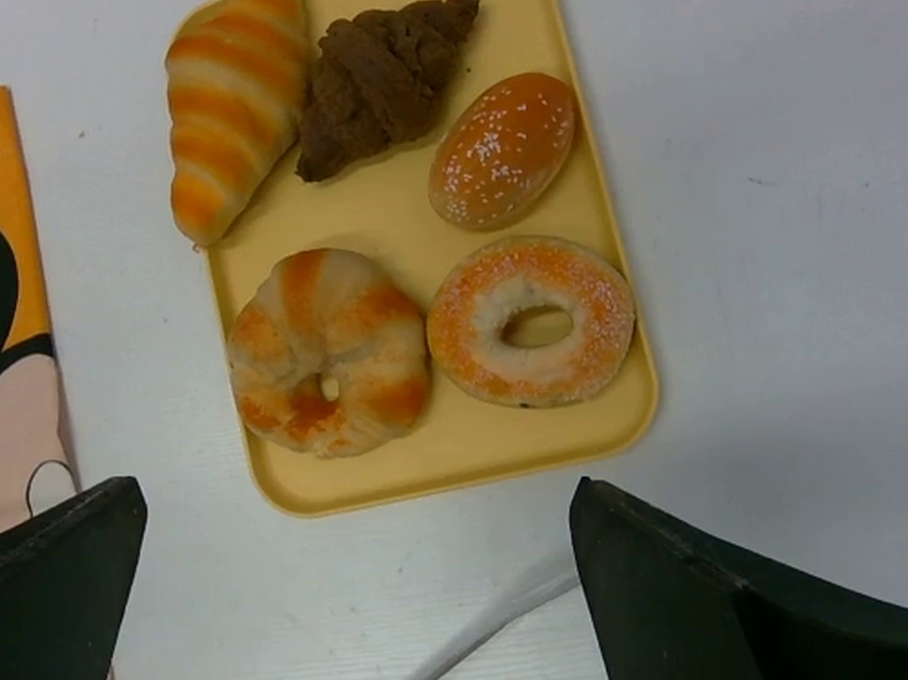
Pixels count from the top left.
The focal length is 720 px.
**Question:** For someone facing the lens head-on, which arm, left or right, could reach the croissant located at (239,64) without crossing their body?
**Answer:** right

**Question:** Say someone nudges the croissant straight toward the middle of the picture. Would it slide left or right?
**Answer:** right

